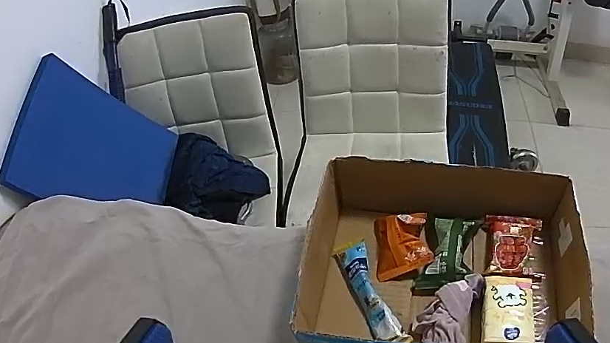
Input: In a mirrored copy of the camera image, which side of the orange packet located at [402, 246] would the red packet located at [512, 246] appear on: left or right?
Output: left
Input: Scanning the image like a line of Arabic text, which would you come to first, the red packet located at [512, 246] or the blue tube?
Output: the red packet
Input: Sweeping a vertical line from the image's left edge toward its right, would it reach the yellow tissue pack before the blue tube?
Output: no
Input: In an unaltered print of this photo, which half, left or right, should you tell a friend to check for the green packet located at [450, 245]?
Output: right
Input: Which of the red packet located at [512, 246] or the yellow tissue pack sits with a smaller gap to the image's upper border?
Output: the red packet
